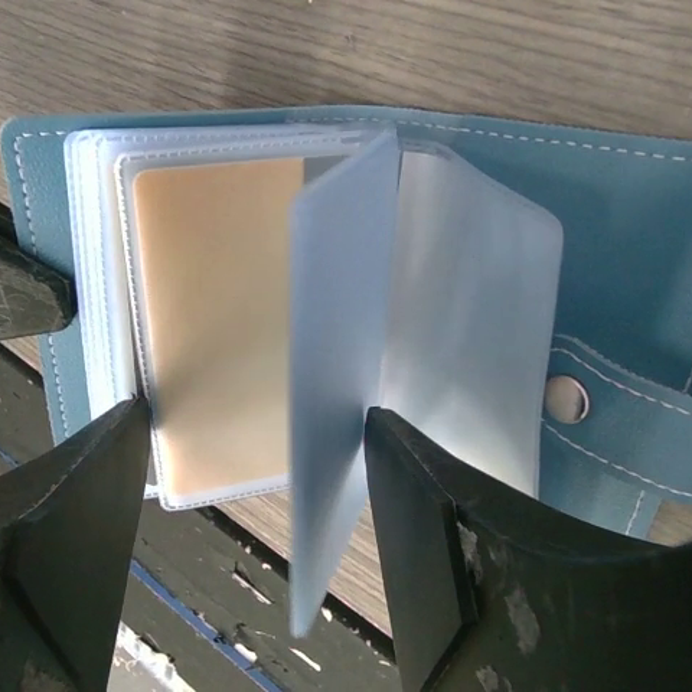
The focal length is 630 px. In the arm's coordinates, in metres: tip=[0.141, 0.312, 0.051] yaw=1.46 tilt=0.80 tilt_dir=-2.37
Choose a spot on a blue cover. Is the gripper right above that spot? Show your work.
Blue cover: at (666, 205)
Going straight down, the gripper lands at: (251, 418)
Gap right in the picture ≈ 0.069 m
Gap up in the picture ≈ 0.054 m
Picture right, in the arm's axes = (cos(yaw), sin(yaw)) = (cos(1.46), sin(1.46)) = (0.111, 0.994)
Picture up, in the arm's axes = (-sin(yaw), cos(yaw)) = (-0.994, 0.111)
Move = gap right · picture right + gap up · picture up = 0.069 · (0.111, 0.994) + 0.054 · (-0.994, 0.111) = (-0.046, 0.075) m
Target = tip + move = (0.141, 0.312) + (-0.046, 0.075) = (0.095, 0.387) m
Distance to move = √((-0.046)² + 0.075²) = 0.088 m
Lined up (within 0.02 m)? 0.088 ≥ 0.02, so no
